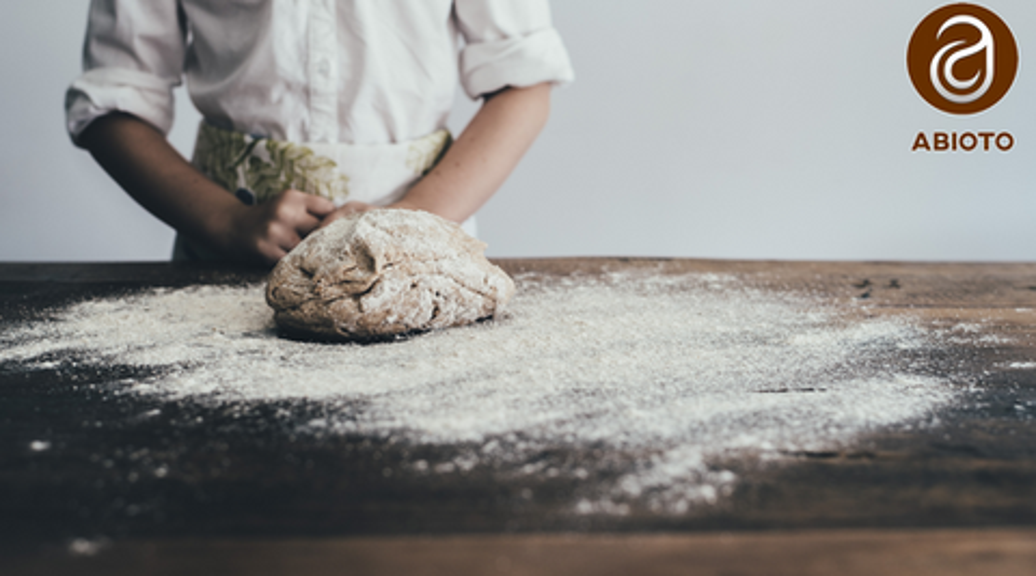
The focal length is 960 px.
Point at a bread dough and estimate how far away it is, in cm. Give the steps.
Location: (385, 279)
Opposite edges: (266, 290), (501, 270)
Size in the image = √((501 − 266)² + (290 − 270)²) = 236 px
True size ≈ 22.4 cm
Depth = focal length × true size ÷ size in the image = 960 × 22.4 ÷ 236 = 91.1 cm
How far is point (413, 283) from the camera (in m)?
0.912
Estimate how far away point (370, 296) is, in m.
0.887
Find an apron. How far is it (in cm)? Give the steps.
Location: (309, 171)
Opposite edges: (195, 167), (437, 162)
Size in the image = √((437 − 195)² + (167 − 162)²) = 242 px
True size ≈ 31.1 cm
Depth = focal length × true size ÷ size in the image = 960 × 31.1 ÷ 242 = 123.4 cm
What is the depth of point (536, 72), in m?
1.291
